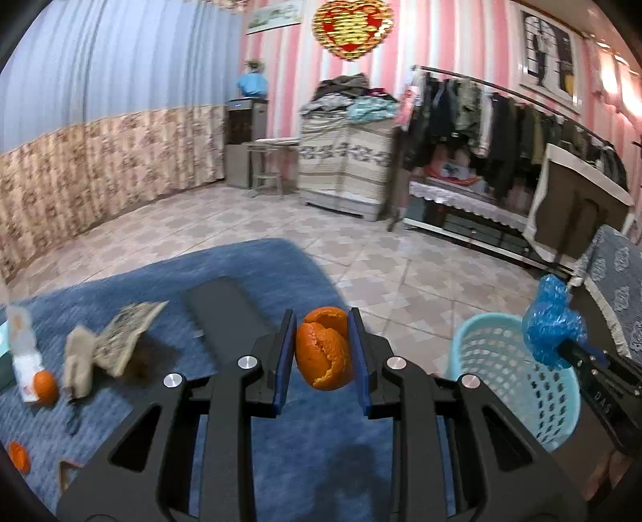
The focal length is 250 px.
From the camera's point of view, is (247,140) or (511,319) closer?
(511,319)

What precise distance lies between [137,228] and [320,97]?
1857 millimetres

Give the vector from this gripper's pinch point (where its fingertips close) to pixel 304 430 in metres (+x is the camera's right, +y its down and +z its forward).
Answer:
(-0.015, 0.121, 0.051)

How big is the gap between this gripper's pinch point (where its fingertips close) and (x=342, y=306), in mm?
213

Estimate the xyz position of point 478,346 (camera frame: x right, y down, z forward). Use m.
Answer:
(0.272, 0.157, 0.345)

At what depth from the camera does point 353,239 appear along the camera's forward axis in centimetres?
171.8

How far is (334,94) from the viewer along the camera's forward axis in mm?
1707

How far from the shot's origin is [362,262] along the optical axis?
1451 mm

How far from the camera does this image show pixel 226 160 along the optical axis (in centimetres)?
263.6

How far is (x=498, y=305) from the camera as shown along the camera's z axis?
3.764 ft

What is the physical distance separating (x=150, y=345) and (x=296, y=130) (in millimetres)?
2677

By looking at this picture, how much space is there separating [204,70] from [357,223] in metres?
2.37

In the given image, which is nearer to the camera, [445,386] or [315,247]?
[445,386]

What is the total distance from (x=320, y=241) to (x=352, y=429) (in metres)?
1.48

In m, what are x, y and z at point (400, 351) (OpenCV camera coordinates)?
(0.308, 0.372, 0.875)

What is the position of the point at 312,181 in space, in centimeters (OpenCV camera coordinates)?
(-7.2, -64.4, 209.2)

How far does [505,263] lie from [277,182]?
7.501ft

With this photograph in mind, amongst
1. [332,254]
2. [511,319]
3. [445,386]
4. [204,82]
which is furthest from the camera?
[204,82]

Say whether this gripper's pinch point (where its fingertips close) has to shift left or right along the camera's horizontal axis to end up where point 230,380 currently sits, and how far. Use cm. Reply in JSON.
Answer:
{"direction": "left", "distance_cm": 2.7}

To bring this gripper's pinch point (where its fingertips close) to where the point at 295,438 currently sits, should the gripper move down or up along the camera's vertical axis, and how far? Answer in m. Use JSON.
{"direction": "down", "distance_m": 0.125}

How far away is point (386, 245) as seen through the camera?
1.68m

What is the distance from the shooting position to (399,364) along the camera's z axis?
0.240 feet

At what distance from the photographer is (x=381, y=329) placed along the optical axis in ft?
3.22

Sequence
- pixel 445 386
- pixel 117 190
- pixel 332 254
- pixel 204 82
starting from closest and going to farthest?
1. pixel 445 386
2. pixel 332 254
3. pixel 117 190
4. pixel 204 82

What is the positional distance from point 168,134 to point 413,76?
234.6 cm

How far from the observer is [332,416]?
0.640 ft
